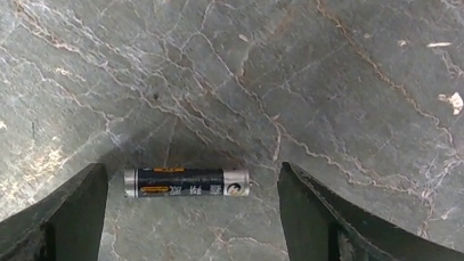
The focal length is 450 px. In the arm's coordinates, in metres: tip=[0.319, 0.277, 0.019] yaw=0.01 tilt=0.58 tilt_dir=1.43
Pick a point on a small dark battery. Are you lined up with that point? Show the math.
Small dark battery: at (160, 180)
Going straight down, the gripper lands at: (190, 172)
Error right in the image ≈ -0.011 m
Error up in the image ≈ -0.002 m
Image right, in the arm's axes = (cos(yaw), sin(yaw)) = (cos(0.01), sin(0.01)) = (1.000, 0.010)
Image up, in the arm's axes = (-sin(yaw), cos(yaw)) = (-0.010, 1.000)
Move = error right × image right + error up × image up = -0.011 × (1.000, 0.010) + (-0.002) × (-0.010, 1.000) = (-0.011, -0.002) m
New position = tip + move = (0.319, 0.277) + (-0.011, -0.002) = (0.308, 0.275) m
Length of the move = √((-0.011)² + (-0.002)²) = 0.011 m
Lined up (within 0.02 m)? 0.011 < 0.02, so yes
